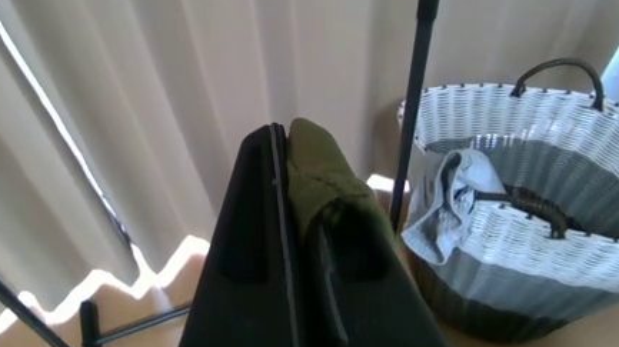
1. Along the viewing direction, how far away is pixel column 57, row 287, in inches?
~44 inches.
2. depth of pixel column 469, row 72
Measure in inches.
~41 inches.
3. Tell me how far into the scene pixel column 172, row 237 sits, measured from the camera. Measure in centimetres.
~113 centimetres.
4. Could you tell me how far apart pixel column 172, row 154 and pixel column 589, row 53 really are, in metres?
~0.97 metres.
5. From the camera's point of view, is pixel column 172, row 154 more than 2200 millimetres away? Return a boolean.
False
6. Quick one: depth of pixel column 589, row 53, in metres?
~1.14 metres.
